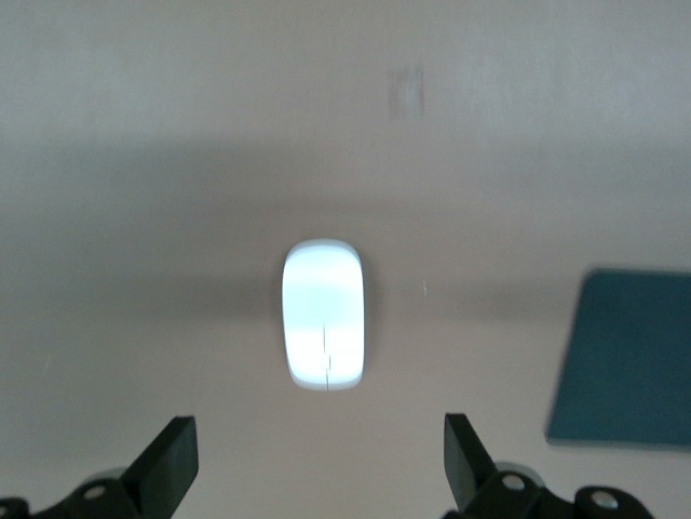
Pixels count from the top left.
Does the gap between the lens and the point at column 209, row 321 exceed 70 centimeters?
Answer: No
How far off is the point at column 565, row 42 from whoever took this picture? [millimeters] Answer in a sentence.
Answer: The distance between the lens and the point at column 565, row 42 is 257 millimeters.
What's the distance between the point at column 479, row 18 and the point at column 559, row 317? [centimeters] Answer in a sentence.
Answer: The point at column 479, row 18 and the point at column 559, row 317 sit about 22.0 centimeters from each other.
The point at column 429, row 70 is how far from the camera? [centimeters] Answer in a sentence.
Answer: The point at column 429, row 70 is at a depth of 26.3 centimeters.
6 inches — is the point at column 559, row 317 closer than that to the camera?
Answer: No
